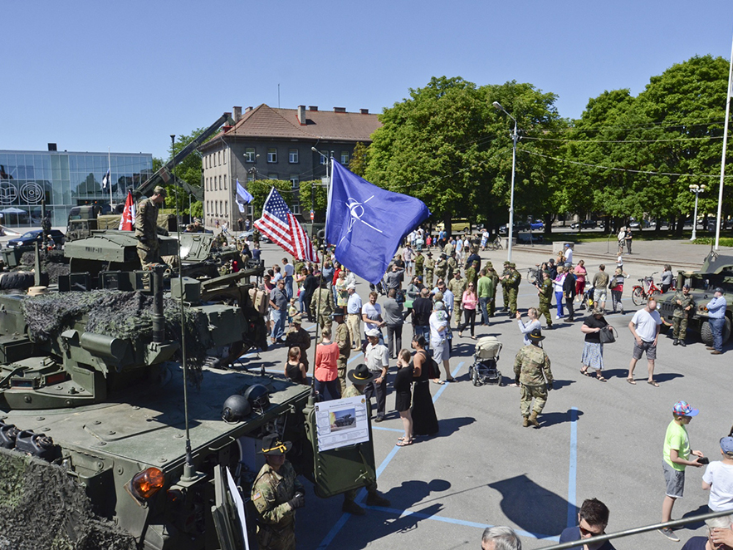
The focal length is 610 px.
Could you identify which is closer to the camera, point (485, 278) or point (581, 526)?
point (581, 526)

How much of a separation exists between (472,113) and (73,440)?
139 ft

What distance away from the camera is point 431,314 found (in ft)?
43.4

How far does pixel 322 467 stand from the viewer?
22.5ft

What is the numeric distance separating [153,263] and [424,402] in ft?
15.2

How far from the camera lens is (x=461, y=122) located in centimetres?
4426

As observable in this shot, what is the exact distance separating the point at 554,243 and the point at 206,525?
41904mm

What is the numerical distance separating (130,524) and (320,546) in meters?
2.35

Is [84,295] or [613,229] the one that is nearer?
[84,295]

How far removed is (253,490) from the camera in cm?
592

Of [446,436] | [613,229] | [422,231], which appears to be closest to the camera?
[446,436]

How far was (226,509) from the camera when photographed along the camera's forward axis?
4997 mm

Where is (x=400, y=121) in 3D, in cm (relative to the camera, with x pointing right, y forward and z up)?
(294, 5303, 1323)

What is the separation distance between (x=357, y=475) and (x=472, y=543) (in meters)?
1.48

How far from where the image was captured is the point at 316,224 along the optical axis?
4712 cm

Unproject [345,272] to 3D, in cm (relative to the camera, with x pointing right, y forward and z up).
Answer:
(-64, 1903, 7)

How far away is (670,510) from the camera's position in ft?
23.6

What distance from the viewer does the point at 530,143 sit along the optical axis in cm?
4619

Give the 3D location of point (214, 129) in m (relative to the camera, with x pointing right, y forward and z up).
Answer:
(-2.93, 11.82, 2.81)

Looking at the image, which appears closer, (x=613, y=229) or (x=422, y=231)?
(x=422, y=231)

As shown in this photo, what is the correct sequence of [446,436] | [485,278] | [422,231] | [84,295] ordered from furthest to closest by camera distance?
1. [422,231]
2. [485,278]
3. [446,436]
4. [84,295]

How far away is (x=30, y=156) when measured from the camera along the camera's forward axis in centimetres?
6924

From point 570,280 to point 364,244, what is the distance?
40.5 feet
